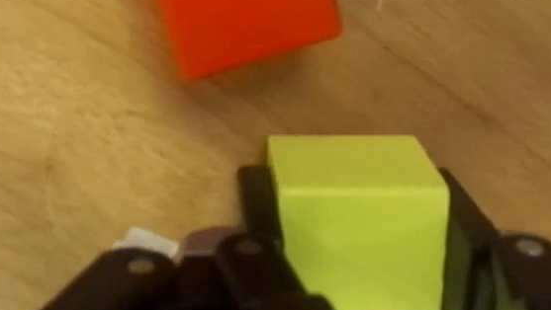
Comparing how far pixel <230, 249> and the yellow block at <365, 255> are from the camera, the nearer is pixel <230, 249>.
From the lens, pixel <211, 128> is about 17 centimeters away.
Along the camera's viewing axis, pixel <203, 83> is 17 centimeters out.
From the viewpoint of this photo, pixel <49, 271> is 17 centimeters away.
The depth at pixel <432, 137> is 18 centimeters.
In this image, the depth of pixel <156, 78> is roughly 16 centimeters.
